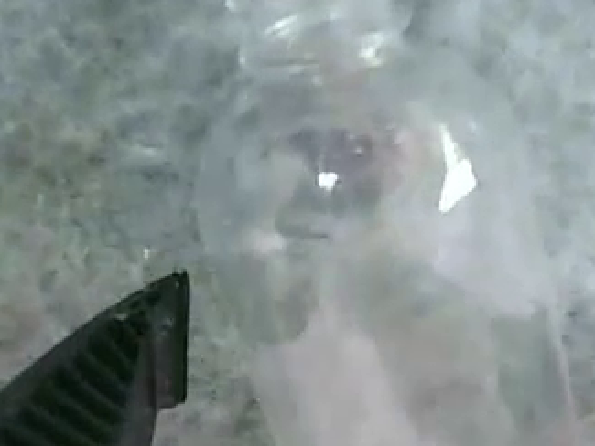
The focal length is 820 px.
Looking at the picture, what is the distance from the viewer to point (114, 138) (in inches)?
4.91

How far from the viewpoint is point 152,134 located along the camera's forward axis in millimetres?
126

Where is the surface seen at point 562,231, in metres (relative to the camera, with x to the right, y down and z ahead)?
(0.047, 0.001, 0.147)

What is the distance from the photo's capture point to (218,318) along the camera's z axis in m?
0.13

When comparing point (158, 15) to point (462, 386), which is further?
point (462, 386)

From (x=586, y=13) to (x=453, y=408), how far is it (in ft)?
0.23

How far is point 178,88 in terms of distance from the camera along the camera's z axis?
124mm

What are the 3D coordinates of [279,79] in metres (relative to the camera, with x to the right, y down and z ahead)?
(-0.003, -0.022, 0.127)

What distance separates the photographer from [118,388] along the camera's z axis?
107 millimetres

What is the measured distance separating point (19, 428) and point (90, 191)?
0.04 metres

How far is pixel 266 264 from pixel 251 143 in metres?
0.02

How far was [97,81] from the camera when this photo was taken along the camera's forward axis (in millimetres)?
121

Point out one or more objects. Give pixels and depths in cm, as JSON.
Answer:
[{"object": "uncapped bottle", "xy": [363, 172], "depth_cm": 12.4}]

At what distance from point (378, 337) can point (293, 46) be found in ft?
0.15

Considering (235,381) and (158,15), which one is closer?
(158,15)

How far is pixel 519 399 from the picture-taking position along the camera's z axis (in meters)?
0.15

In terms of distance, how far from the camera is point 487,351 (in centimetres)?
14.4
